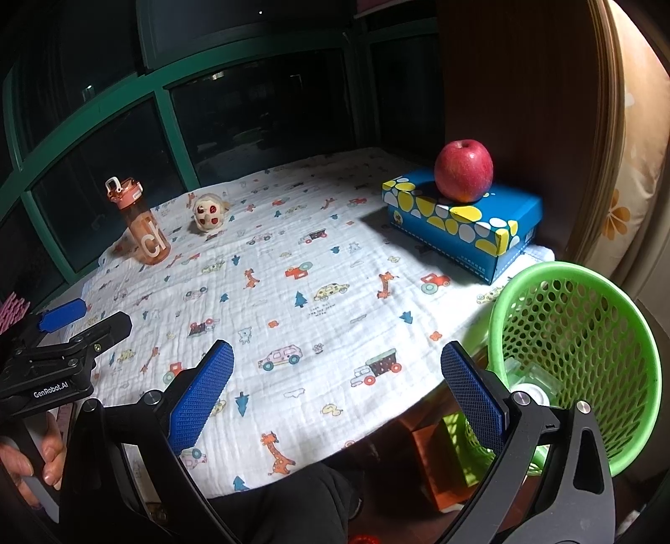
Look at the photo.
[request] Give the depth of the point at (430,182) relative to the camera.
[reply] 384 millimetres.
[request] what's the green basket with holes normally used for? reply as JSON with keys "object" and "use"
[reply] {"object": "green basket", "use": "holding or carrying small items or trash"}
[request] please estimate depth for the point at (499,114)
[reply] 300 millimetres.
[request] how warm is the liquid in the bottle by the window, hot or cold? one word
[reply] Unknown
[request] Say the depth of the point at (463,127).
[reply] 385 millimetres.
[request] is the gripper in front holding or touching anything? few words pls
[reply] Nothing, jaws are open
